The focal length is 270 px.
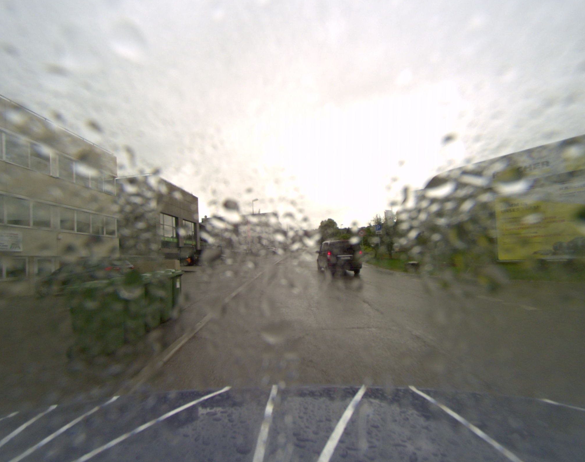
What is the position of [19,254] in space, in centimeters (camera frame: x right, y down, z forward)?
(-1416, 122, 1279)

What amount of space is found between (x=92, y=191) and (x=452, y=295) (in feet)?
71.3

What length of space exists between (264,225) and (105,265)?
191ft

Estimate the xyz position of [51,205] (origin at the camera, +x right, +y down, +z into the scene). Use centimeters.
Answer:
(-1418, -149, 1485)

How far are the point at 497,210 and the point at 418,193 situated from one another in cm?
3001

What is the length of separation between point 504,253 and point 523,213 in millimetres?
2203

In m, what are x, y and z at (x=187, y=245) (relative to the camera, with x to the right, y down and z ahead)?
(-12.82, 1.81, 31.43)

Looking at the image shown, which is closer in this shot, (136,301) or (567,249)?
(136,301)

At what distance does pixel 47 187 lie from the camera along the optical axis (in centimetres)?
1479

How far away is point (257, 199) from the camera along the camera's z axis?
113 feet

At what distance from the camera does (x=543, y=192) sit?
547 inches

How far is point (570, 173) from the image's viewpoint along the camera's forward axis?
21.5 metres

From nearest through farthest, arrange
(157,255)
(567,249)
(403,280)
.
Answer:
1. (403,280)
2. (567,249)
3. (157,255)

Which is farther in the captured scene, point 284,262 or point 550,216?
point 284,262

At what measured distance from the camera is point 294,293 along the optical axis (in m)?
9.28

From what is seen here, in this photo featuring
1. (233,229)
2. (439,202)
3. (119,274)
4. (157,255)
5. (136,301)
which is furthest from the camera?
(233,229)

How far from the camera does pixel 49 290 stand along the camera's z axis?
9.91 meters

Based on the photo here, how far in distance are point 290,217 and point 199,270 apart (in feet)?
132

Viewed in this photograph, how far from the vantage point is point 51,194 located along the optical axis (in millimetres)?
14940

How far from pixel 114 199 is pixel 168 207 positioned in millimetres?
7741

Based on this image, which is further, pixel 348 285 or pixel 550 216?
pixel 550 216

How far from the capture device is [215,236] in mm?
45129

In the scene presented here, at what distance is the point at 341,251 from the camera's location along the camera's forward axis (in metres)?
13.0
